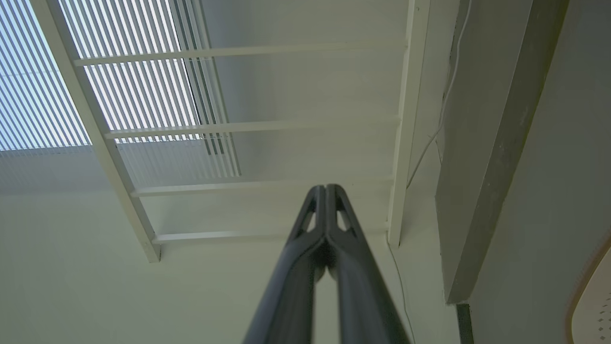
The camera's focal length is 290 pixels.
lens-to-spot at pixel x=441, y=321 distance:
949mm
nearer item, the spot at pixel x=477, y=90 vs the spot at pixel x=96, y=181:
the spot at pixel x=477, y=90
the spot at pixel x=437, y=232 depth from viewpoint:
1012mm
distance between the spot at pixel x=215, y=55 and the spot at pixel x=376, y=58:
491mm
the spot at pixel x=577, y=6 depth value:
479mm
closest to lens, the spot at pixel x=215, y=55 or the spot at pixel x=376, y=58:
the spot at pixel x=215, y=55
